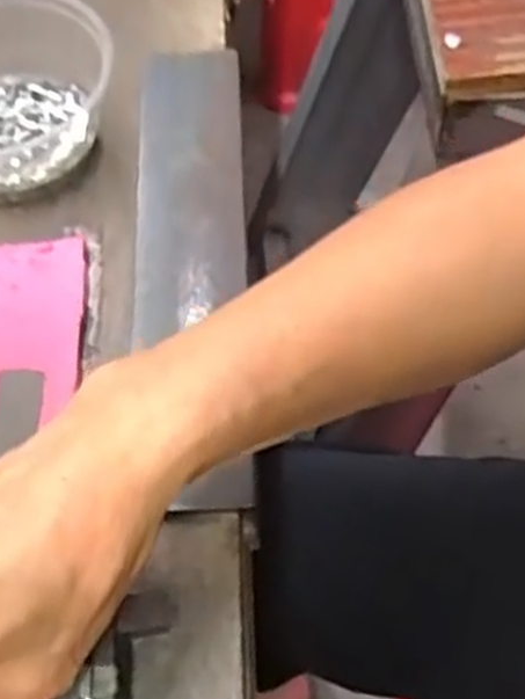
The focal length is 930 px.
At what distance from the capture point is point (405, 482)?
49.3 centimetres

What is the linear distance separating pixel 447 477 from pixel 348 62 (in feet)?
1.643

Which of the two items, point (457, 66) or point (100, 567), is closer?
point (100, 567)

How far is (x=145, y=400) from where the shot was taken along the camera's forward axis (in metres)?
0.276

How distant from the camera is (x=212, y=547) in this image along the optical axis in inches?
13.65

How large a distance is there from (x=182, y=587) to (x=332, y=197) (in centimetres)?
76.4

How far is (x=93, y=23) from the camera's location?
425mm

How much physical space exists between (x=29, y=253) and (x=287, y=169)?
2.098ft

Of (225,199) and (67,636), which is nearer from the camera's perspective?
(67,636)

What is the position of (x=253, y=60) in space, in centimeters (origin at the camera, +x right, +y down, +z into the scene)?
(-1.5, -45.3, 145.6)

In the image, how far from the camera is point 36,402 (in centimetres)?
36.7

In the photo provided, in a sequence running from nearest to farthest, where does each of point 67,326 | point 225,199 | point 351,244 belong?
point 351,244 < point 67,326 < point 225,199

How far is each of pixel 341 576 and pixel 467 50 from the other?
11.76 inches

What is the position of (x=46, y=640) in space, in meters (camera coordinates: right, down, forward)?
(-0.060, 0.082, 0.259)

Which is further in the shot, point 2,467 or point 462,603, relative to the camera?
point 462,603

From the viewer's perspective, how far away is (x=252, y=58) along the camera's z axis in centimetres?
145.4

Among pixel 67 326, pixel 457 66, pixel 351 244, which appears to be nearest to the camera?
pixel 351 244

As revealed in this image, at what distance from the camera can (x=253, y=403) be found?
27.9 centimetres

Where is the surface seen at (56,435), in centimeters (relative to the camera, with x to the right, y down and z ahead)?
(-6.2, 2.6, 27.8)

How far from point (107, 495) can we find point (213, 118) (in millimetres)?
243

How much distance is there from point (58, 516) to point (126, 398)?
0.041 meters

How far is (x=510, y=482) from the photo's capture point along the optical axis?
1.664 ft

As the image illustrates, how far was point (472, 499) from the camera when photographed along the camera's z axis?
0.490 meters
